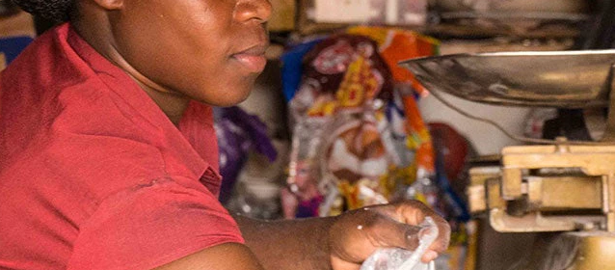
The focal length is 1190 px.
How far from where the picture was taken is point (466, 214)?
265cm

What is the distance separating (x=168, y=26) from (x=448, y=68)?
1.49 feet

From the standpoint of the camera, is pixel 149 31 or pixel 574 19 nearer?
pixel 149 31

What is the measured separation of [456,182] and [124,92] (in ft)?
5.82

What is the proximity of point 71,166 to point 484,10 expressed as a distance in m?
1.85

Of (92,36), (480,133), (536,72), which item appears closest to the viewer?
(92,36)

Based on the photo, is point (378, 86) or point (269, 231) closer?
point (269, 231)

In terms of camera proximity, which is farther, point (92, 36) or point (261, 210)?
point (261, 210)

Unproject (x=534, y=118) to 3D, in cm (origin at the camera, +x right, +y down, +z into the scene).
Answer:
(51, -4, 267)

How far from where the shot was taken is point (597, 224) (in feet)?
4.90

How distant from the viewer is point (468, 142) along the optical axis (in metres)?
2.88

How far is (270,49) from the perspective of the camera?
2.69 meters

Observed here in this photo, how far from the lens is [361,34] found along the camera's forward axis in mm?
2612

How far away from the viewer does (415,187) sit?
2.57 meters

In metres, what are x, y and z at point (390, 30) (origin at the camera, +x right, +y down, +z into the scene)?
(0.19, -0.23, 2.65)

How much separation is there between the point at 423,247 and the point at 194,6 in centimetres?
34

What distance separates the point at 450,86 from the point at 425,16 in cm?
129

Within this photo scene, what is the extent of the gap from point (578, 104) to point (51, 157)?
0.76 metres

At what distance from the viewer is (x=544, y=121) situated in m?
2.58

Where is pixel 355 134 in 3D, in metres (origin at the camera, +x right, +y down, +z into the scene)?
(0.10, 0.00, 2.55)

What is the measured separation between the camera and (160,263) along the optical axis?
35.2 inches

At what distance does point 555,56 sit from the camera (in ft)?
4.32

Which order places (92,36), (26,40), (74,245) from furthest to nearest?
(26,40) → (92,36) → (74,245)
